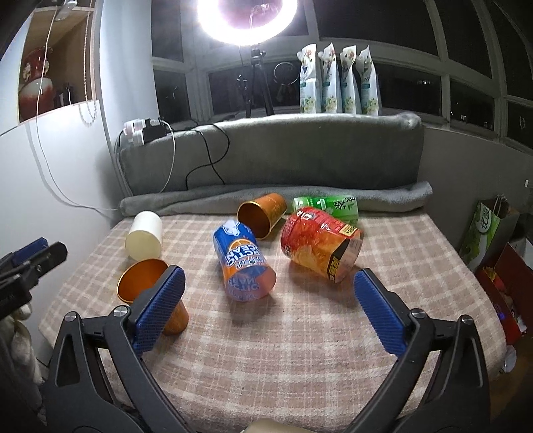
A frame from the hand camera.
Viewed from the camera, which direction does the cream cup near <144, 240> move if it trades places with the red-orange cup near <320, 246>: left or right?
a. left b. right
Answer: b. right
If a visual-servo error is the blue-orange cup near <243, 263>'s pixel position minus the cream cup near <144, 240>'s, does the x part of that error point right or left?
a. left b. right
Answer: b. right
